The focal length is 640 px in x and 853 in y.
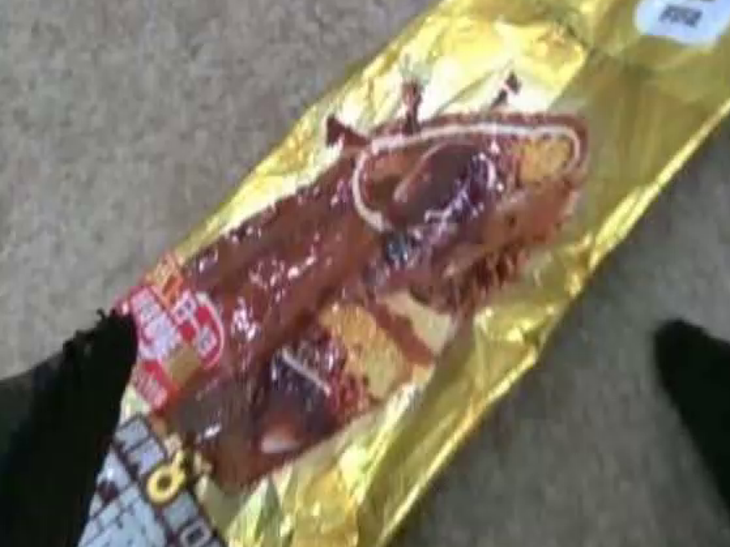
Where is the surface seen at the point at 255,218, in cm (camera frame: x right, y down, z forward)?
(-2.5, -0.9, 14.2)

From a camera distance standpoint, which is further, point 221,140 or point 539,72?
point 221,140

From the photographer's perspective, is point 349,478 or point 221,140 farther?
point 221,140

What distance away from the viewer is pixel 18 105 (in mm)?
181

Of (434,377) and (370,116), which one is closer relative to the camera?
(434,377)

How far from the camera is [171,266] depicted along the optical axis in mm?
144

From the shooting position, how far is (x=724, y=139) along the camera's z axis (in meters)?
0.133

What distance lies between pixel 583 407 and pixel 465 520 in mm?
28

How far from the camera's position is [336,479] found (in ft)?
0.385

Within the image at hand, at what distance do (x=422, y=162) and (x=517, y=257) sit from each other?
0.084ft

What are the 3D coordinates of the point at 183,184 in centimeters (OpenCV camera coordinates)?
(-4.6, -1.6, 15.9)

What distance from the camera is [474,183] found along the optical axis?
0.421 feet

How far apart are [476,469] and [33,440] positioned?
7.9cm

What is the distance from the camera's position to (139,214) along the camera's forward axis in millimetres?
160

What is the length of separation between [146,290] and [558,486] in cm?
9.4

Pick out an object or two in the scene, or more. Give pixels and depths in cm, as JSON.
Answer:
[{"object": "snack wrapper", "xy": [397, 247], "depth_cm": 12.9}]

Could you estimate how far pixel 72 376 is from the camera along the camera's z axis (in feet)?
0.317

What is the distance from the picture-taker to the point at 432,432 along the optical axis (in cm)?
11.7
